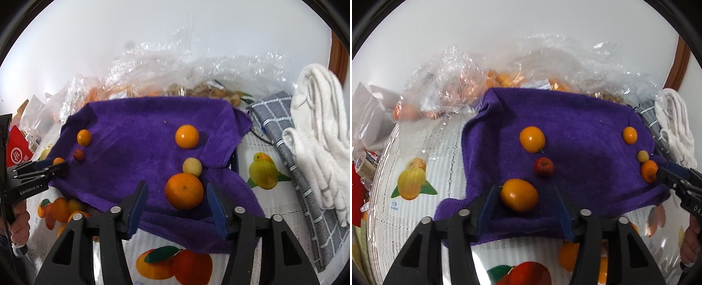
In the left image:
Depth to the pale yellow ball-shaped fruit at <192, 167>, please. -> 15.4 centimeters
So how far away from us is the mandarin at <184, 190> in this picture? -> 12.9 centimeters
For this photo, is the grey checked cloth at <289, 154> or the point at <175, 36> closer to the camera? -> the grey checked cloth at <289, 154>
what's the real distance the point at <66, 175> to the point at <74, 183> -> 3.6 centimeters
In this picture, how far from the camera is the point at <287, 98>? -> 19.0 centimeters
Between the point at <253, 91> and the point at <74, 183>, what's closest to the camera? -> the point at <74, 183>
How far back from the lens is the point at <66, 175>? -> 17.9 centimeters
